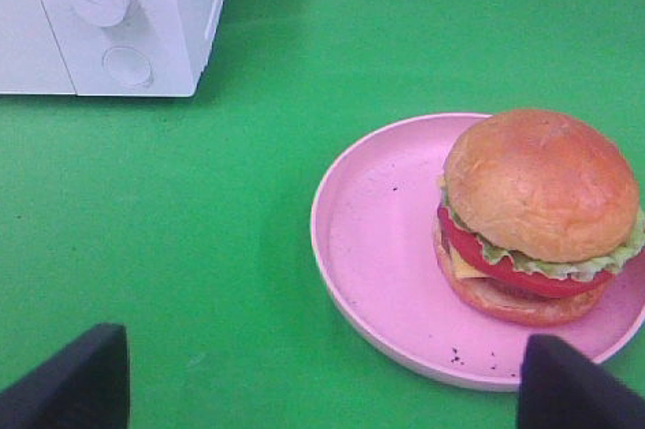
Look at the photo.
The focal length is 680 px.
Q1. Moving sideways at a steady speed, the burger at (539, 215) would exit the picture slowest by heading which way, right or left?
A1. left

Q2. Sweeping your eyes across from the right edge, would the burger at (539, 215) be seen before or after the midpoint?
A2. before

